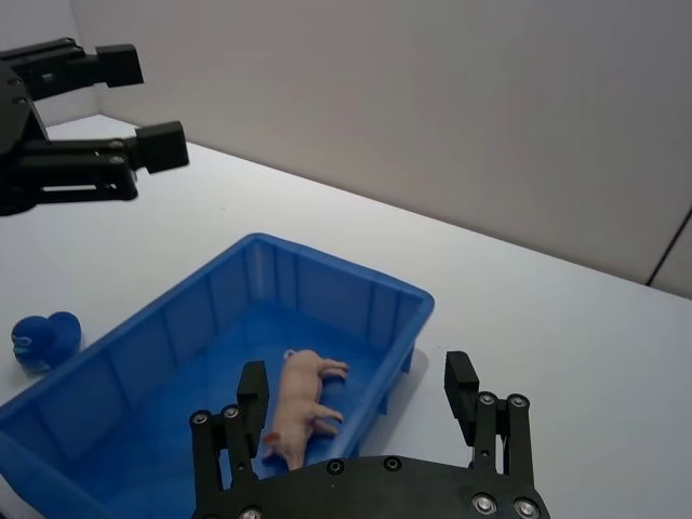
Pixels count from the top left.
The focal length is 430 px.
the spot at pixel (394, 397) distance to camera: 13.3 inches
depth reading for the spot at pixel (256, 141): 26.5 inches
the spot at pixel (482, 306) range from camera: 17.1 inches
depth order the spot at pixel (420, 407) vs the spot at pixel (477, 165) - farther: the spot at pixel (477, 165)
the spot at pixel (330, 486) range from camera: 4.2 inches
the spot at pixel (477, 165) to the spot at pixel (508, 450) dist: 17.3 inches
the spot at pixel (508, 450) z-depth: 5.3 inches
